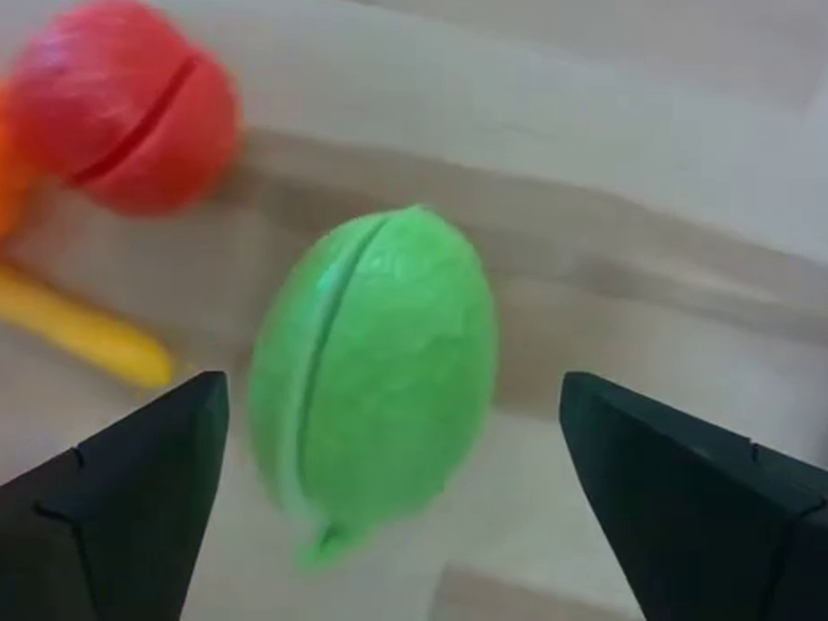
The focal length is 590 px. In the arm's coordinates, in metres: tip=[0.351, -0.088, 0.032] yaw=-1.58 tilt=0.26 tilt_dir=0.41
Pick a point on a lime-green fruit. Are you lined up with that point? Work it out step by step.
Lime-green fruit: at (373, 380)
Going straight down, the gripper lands at: (414, 397)
Offset right in the picture ≈ -0.007 m
Offset up in the picture ≈ 0.003 m
Picture right, in the arm's axes = (cos(yaw), sin(yaw)) = (cos(-1.58), sin(-1.58)) = (-0.009, -1.000)
Picture up, in the arm's axes = (-sin(yaw), cos(yaw)) = (1.000, -0.009)
Move = offset right * picture right + offset up * picture up = -0.007 * (-0.009, -1.000) + 0.003 * (1.000, -0.009) = (0.003, 0.007) m
Goal = tip + move = (0.351, -0.088) + (0.003, 0.007) = (0.354, -0.081) m
Length of the move = sqrt(0.003^2 + 0.007^2) = 0.008 m
Lined up (within 0.02 m)? 0.008 < 0.02, so yes
